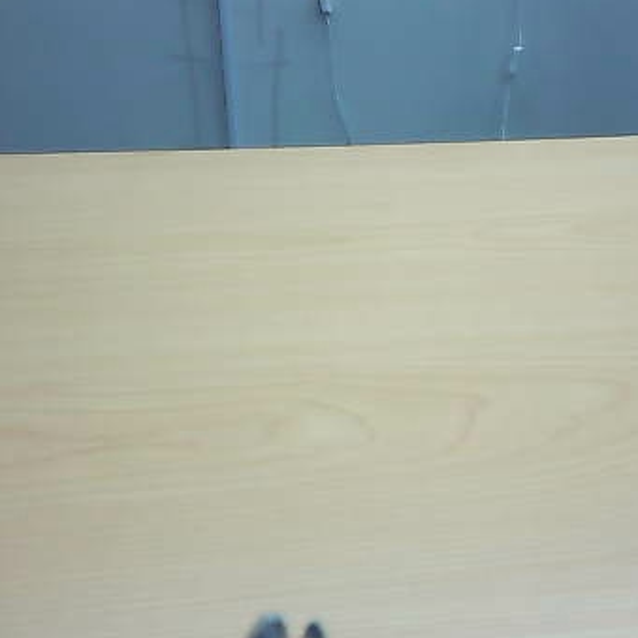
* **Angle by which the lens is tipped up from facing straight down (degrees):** 60
